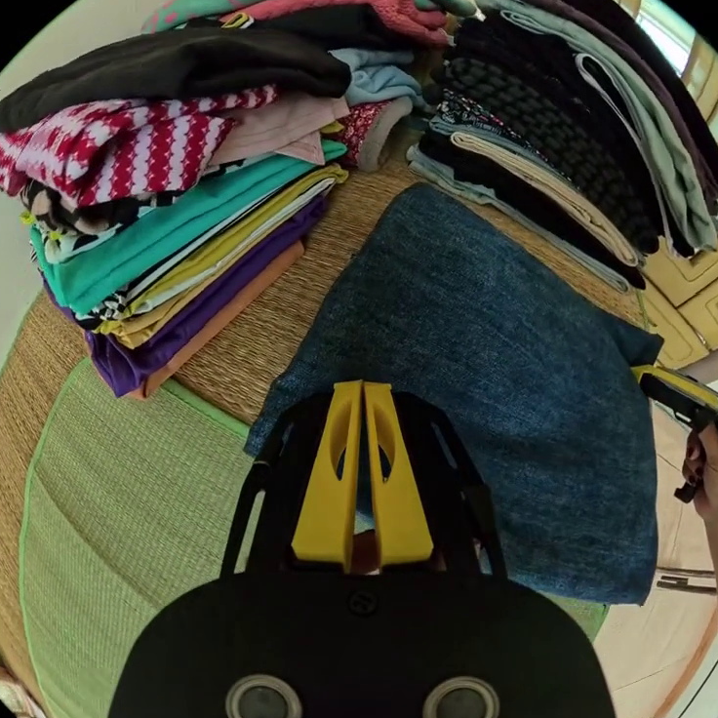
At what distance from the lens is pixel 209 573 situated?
0.19 metres

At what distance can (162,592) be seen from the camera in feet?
0.56

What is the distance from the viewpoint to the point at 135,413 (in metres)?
0.24

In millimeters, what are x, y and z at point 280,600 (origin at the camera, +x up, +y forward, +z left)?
(-48, 40, 17)

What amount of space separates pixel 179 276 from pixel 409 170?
0.39m

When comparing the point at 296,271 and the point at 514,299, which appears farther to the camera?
the point at 296,271

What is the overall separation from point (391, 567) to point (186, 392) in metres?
0.28

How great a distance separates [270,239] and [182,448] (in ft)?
0.78

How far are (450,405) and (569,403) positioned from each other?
127mm

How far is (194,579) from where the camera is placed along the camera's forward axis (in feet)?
0.59

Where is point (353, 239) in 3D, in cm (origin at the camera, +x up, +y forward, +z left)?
(15.2, 33.5, 0.7)

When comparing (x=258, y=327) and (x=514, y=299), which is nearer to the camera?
(x=514, y=299)

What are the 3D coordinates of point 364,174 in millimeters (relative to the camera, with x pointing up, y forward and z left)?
(292, 383, -7)

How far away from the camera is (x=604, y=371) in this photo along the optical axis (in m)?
0.21

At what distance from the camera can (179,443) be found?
0.23m

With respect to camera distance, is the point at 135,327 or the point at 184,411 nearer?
the point at 135,327

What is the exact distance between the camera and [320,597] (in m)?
0.04

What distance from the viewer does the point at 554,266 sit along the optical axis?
1.139 feet

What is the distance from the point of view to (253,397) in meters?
0.26

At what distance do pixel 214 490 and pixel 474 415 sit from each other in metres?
0.24

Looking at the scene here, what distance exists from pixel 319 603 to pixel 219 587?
0.076 feet
